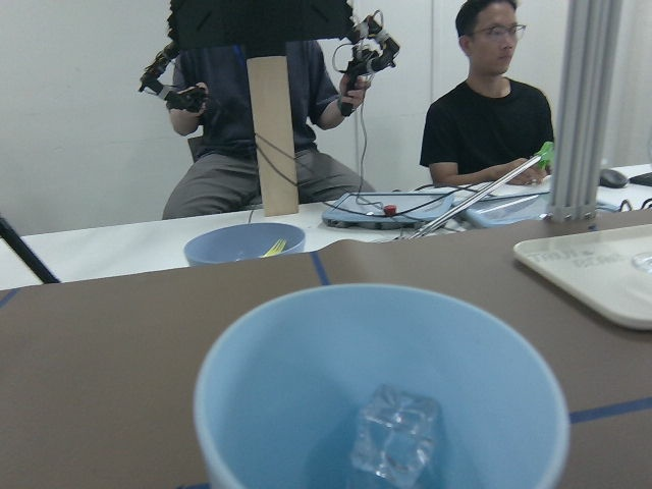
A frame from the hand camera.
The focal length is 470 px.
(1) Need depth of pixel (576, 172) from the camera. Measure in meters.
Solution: 0.685 m.
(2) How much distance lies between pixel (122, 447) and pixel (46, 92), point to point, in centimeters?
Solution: 230.4 cm.
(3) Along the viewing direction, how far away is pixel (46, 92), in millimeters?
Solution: 2151 mm.
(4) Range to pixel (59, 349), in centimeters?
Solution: 46.7 cm.
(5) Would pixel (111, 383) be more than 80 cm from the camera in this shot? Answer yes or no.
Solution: No.
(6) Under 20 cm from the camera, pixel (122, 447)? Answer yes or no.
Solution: No.
